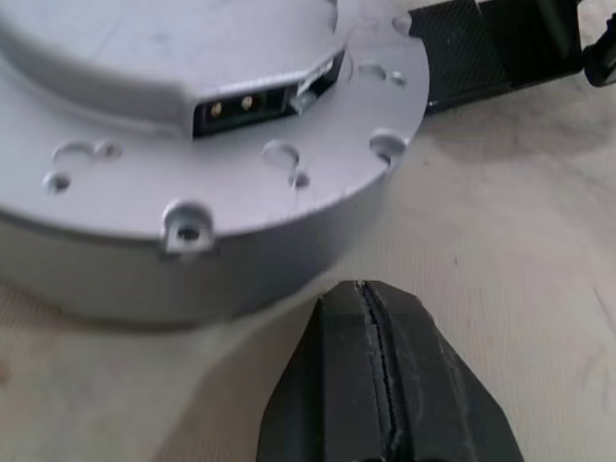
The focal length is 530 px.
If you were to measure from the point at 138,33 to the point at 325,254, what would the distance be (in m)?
0.05

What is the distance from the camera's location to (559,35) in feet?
0.47

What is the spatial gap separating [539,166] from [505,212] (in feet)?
0.08

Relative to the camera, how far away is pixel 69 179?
71 millimetres

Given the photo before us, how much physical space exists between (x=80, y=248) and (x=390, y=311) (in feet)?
0.15

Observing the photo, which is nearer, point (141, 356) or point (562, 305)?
point (141, 356)

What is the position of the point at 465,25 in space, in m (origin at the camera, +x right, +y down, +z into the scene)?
(0.043, -0.056, 0.143)

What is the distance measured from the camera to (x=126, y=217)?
0.227 feet

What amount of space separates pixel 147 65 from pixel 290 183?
1.05 inches

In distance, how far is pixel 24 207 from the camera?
0.07m

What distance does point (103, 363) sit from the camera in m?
0.09

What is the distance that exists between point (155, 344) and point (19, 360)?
0.88 inches

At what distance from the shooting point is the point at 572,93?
0.16 m

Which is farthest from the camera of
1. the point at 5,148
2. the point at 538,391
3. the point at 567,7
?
the point at 567,7

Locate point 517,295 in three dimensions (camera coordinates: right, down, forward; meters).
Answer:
(0.046, 0.014, 0.113)

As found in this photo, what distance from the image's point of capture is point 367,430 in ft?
0.19

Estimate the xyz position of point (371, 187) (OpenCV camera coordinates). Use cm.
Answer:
(1.0, -0.7, 8.4)

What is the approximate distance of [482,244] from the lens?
0.12 metres

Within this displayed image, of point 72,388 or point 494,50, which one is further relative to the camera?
point 494,50

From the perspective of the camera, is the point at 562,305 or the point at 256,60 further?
the point at 562,305

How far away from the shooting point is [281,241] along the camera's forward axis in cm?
8.2

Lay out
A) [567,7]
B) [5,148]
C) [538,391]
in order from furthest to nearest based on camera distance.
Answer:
[567,7] > [538,391] > [5,148]

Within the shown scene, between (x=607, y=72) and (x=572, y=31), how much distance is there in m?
0.01
